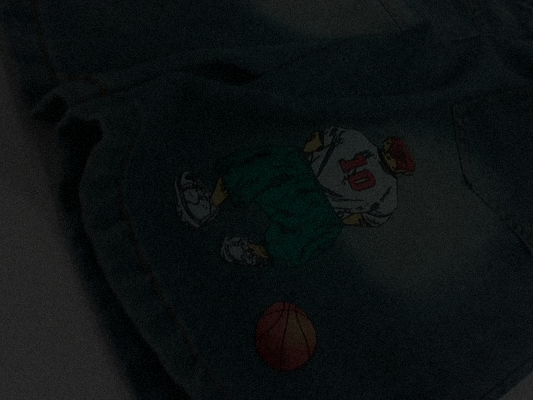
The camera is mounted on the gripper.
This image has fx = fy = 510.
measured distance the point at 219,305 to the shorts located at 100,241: 5.3cm
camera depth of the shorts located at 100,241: 18.2cm
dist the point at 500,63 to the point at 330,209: 19.9cm
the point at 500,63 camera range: 36.1cm
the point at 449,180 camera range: 32.4cm
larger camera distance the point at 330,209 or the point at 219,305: the point at 330,209
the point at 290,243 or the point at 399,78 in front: the point at 290,243
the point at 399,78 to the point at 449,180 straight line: 7.4cm
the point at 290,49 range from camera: 26.5cm
